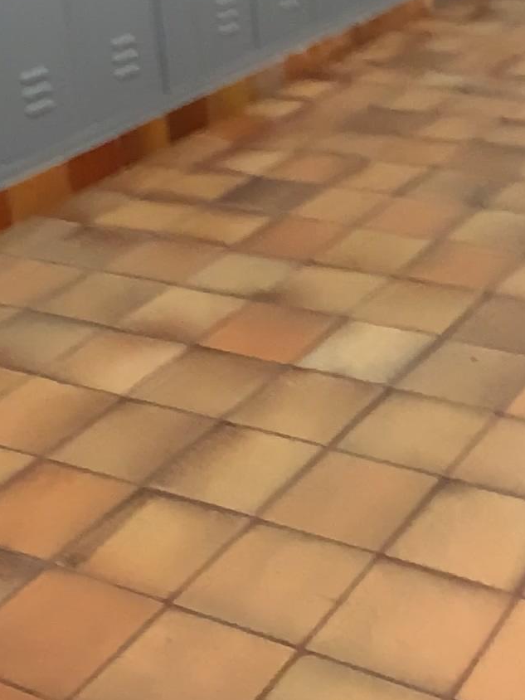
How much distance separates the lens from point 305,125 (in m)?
4.43

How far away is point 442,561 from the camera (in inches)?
88.3

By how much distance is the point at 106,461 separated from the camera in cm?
261

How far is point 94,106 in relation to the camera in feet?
13.4

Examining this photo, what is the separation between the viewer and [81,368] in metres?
2.97

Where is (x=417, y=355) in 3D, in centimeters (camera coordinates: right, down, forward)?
(34, 1, 290)

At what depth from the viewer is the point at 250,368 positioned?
291 cm

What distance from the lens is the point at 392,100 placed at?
4.65 meters

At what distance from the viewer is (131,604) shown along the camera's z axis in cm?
221

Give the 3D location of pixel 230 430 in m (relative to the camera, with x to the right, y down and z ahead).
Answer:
(-0.06, 0.16, 2.69)

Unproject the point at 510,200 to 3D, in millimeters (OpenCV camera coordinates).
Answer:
(702, -419, 3680)

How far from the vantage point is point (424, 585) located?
7.17 ft
